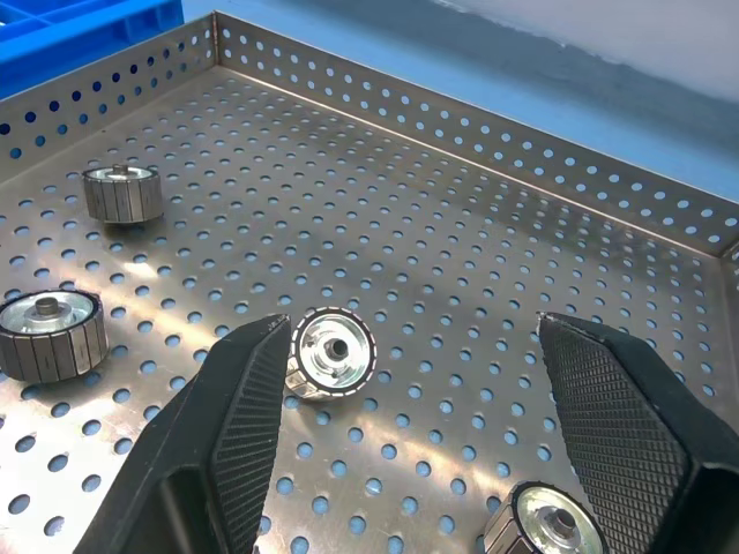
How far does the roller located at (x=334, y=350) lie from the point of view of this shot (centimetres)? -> 19.6 cm
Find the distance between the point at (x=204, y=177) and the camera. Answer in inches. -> 11.7 in
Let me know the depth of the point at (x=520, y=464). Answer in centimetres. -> 20.7 cm
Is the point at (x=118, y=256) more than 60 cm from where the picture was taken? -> No
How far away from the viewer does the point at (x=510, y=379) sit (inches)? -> 9.4 in
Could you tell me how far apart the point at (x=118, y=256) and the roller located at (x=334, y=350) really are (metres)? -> 0.134 m
